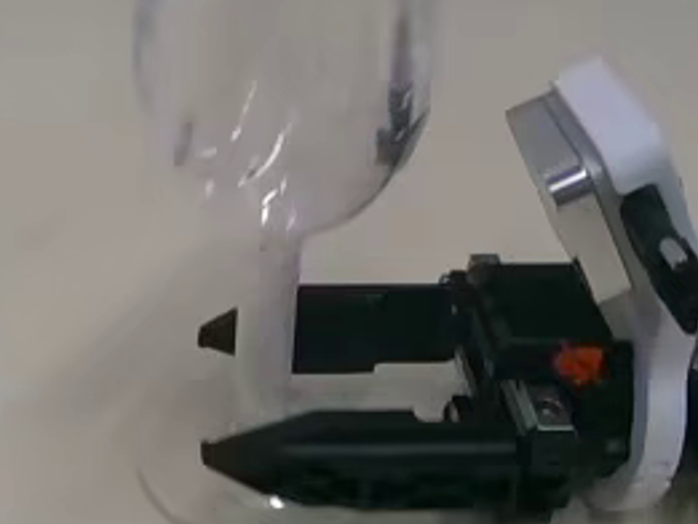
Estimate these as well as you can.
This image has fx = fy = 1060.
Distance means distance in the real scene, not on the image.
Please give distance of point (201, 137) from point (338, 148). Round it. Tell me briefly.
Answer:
The straight-line distance between point (201, 137) and point (338, 148) is 3 cm.
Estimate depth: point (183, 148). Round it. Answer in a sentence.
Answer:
In this image, the depth of point (183, 148) is roughly 22 cm.
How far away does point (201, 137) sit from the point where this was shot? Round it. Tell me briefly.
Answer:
Along the camera's viewing axis, point (201, 137) is 22 cm out.
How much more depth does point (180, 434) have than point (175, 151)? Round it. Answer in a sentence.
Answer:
The additional distance from the camera to point (180, 434), beyond point (175, 151), is 8 cm.
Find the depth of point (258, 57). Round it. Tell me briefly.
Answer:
Point (258, 57) appears at a camera distance of 21 cm.
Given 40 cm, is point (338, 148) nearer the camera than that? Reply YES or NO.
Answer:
YES
